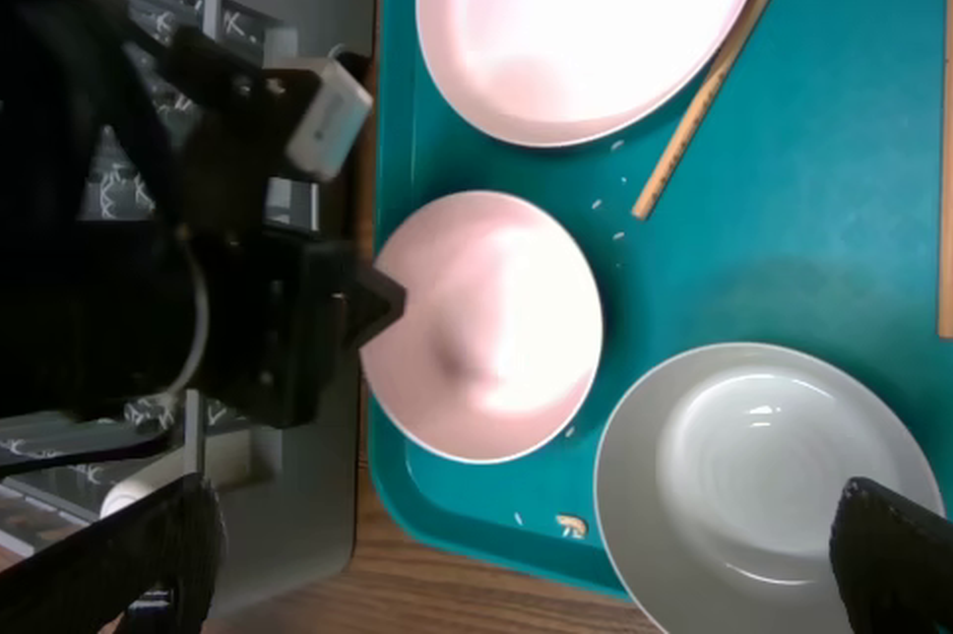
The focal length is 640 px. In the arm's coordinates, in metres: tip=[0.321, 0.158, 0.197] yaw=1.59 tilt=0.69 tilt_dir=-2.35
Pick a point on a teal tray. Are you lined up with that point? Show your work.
Teal tray: pixel (780, 253)
Spot straight below the gripper: (759, 381)
Error right in the image ~ 0.007 m
Error up in the image ~ 0.053 m
Image right, in the arm's axes = (cos(yaw), sin(yaw)) = (cos(1.59), sin(1.59)) = (-0.019, 1.000)
Image up, in the arm's axes = (-sin(yaw), cos(yaw)) = (-1.000, -0.019)
Move = error right * image right + error up * image up = 0.007 * (-0.019, 1.000) + 0.053 * (-1.000, -0.019) = (-0.053, 0.006) m
Target = tip + move = (0.321, 0.158) + (-0.053, 0.006) = (0.268, 0.164) m
Distance to move = sqrt((-0.053)**2 + 0.006**2) = 0.053 m
Lined up (within 0.02 m)? 0.053 >= 0.02, so no
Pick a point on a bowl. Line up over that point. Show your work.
Bowl: pixel (747, 428)
Spot straight below the gripper: (759, 381)
Error right in the image ~ -0.006 m
Error up in the image ~ -0.021 m
Image right, in the arm's axes = (cos(yaw), sin(yaw)) = (cos(1.59), sin(1.59)) = (-0.019, 1.000)
Image up, in the arm's axes = (-sin(yaw), cos(yaw)) = (-1.000, -0.019)
Move = error right * image right + error up * image up = -0.006 * (-0.019, 1.000) + (-0.021) * (-1.000, -0.019) = (0.021, -0.006) m
Target = tip + move = (0.321, 0.158) + (0.021, -0.006) = (0.342, 0.152) m
Distance to move = sqrt(0.021**2 + (-0.006)**2) = 0.022 m
Lined up already (within 0.02 m)? 0.022 >= 0.02, so no
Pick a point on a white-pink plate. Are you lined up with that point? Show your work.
White-pink plate: pixel (479, 367)
Spot straight below the gripper: (759, 381)
Error right in the image ~ -0.145 m
Error up in the image ~ -0.003 m
Image right, in the arm's axes = (cos(yaw), sin(yaw)) = (cos(1.59), sin(1.59)) = (-0.019, 1.000)
Image up, in the arm's axes = (-sin(yaw), cos(yaw)) = (-1.000, -0.019)
Move = error right * image right + error up * image up = -0.145 * (-0.019, 1.000) + (-0.003) * (-1.000, -0.019) = (0.006, -0.145) m
Target = tip + move = (0.321, 0.158) + (0.006, -0.145) = (0.327, 0.013) m
Distance to move = sqrt(0.006**2 + (-0.145)**2) = 0.145 m
Lined up (within 0.02 m)? 0.145 >= 0.02, so no
